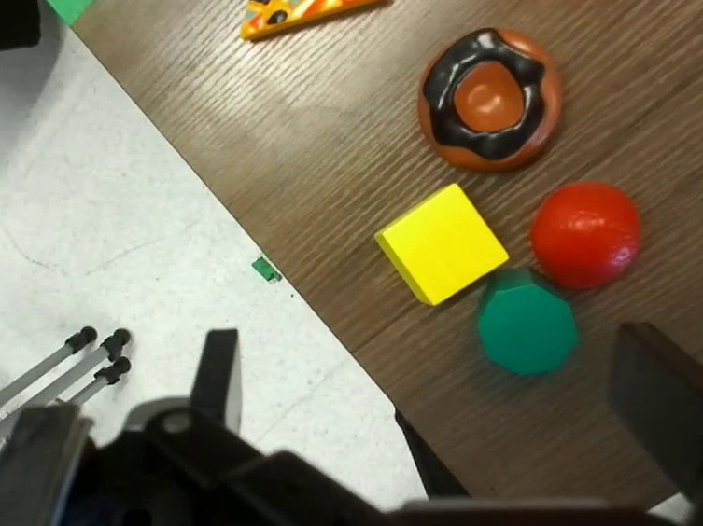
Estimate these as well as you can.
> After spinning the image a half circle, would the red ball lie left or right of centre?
left
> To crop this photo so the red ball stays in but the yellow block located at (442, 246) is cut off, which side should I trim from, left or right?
left
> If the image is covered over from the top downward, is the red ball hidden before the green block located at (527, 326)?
yes
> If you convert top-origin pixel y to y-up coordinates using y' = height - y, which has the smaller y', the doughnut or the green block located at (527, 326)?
the green block
